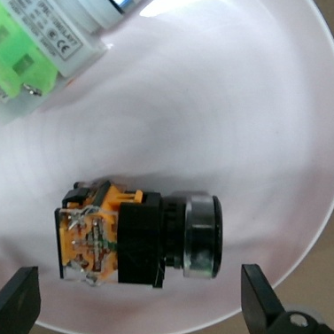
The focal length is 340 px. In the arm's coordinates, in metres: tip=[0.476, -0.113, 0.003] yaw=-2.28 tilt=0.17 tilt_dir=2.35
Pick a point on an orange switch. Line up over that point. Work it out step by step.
Orange switch: pixel (138, 234)
Where the gripper would land: (140, 260)
Gap right in the image: about 0.002 m
Gap up in the image: about 0.030 m
Image right, in the arm's axes = (cos(yaw), sin(yaw)) = (cos(-2.28), sin(-2.28)) = (-0.651, -0.759)
Image up, in the arm's axes = (-sin(yaw), cos(yaw)) = (0.759, -0.651)
Move = gap right * image right + gap up * image up = 0.002 * (-0.651, -0.759) + 0.030 * (0.759, -0.651) = (0.021, -0.021) m
Target = tip + move = (0.476, -0.113) + (0.021, -0.021) = (0.497, -0.134) m
Length of the move = sqrt(0.021^2 + (-0.021)^2) = 0.030 m
Lined up to begin with (within 0.02 m)? 0.030 >= 0.02, so no
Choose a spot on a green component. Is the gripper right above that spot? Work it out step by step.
Green component: pixel (50, 17)
Where the gripper would land: (140, 260)
Gap right in the image: about -0.025 m
Gap up in the image: about 0.113 m
Image right, in the arm's axes = (cos(yaw), sin(yaw)) = (cos(-2.28), sin(-2.28)) = (-0.651, -0.759)
Image up, in the arm's axes = (-sin(yaw), cos(yaw)) = (0.759, -0.651)
Move = gap right * image right + gap up * image up = -0.025 * (-0.651, -0.759) + 0.113 * (0.759, -0.651) = (0.102, -0.055) m
Target = tip + move = (0.476, -0.113) + (0.102, -0.055) = (0.578, -0.168) m
Length of the move = sqrt(0.102^2 + (-0.055)^2) = 0.116 m
Lined up (within 0.02 m)? 0.116 >= 0.02, so no
